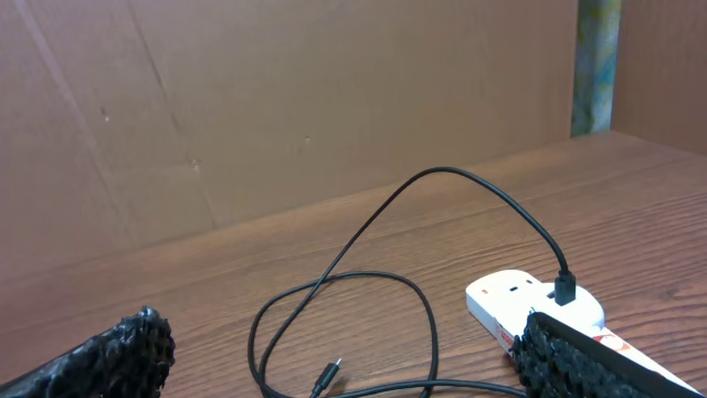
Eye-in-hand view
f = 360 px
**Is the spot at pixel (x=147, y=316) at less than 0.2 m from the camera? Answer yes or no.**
Yes.

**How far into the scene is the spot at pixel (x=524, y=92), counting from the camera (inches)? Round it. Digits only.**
24

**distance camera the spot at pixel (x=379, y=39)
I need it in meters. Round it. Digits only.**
0.55

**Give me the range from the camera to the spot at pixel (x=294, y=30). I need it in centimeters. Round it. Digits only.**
53

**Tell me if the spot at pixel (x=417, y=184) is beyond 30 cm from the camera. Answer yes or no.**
Yes.

